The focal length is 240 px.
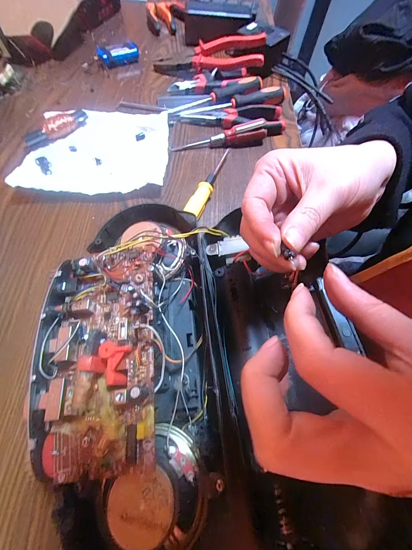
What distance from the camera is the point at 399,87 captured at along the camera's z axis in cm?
55.6

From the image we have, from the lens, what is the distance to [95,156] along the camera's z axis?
33.0 centimetres

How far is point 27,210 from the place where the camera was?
286mm

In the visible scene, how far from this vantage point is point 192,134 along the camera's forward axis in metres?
0.369

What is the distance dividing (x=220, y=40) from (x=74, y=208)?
379 millimetres

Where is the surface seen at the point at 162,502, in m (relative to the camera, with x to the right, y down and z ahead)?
(-0.025, 0.131, 0.138)

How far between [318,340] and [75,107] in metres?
0.473

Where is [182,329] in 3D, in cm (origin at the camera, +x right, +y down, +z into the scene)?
(-1.9, 4.5, 19.9)

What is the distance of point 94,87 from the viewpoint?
39.9cm

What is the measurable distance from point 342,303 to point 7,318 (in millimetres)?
279

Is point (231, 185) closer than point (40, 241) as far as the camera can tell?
No

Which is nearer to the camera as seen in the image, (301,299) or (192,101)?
(301,299)

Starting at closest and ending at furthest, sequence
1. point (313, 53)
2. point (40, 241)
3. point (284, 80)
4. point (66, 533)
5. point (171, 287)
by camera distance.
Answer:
point (66, 533) → point (171, 287) → point (40, 241) → point (284, 80) → point (313, 53)

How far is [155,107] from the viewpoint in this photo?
38.1 centimetres

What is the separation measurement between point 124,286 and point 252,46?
0.470m

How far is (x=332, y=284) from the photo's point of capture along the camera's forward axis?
11.3cm

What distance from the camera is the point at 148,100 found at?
0.399 metres

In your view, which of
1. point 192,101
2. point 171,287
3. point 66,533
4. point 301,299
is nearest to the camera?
point 301,299

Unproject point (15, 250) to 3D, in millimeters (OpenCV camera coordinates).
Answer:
(-205, -26, 258)

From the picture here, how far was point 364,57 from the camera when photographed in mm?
530

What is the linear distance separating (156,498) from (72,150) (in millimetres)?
386

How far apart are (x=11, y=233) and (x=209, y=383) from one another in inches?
10.69

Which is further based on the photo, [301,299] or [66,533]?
[66,533]
